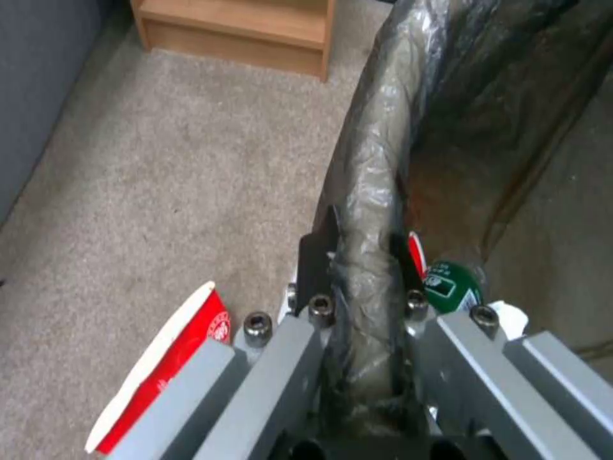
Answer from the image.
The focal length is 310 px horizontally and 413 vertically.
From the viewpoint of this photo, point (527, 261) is 26 centimetres away.
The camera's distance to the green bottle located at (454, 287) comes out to 27 centimetres.
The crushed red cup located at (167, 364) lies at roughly 34 centimetres from the camera.
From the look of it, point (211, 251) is 48 centimetres from the camera.
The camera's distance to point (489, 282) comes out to 28 centimetres.
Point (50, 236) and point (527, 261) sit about 60 centimetres from each other.
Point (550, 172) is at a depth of 23 centimetres.
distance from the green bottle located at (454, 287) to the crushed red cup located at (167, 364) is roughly 29 centimetres
